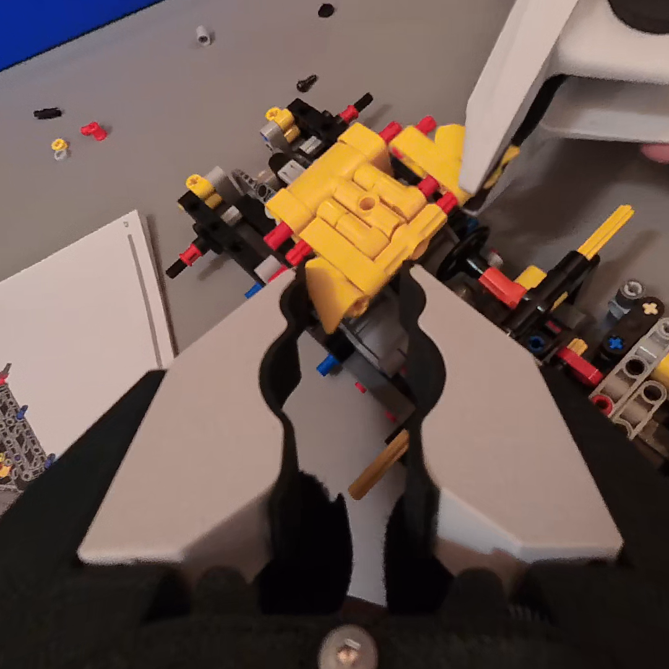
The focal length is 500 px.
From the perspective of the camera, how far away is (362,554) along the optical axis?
171 millimetres

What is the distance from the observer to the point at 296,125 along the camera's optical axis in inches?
8.45

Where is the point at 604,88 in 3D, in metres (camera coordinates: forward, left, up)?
(0.148, -0.085, 0.077)

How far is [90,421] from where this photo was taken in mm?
218

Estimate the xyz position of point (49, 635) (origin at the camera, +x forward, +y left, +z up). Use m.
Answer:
(0.058, 0.031, -0.033)

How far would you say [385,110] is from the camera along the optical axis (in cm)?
23.9

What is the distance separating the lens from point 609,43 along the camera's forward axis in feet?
0.392

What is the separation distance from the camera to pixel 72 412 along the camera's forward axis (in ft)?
0.731

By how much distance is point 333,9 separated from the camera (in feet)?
0.899

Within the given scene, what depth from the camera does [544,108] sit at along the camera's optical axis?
14.6 cm

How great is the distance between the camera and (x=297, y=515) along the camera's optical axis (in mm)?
179
